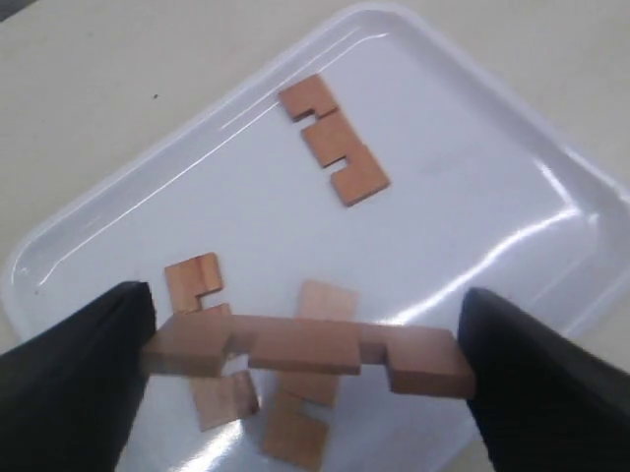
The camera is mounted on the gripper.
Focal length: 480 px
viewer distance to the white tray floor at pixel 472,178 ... 9.3 in.
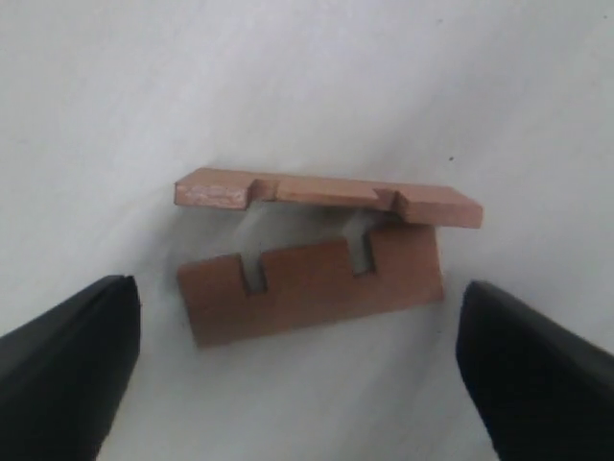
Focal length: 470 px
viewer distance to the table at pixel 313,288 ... 5.4 in.
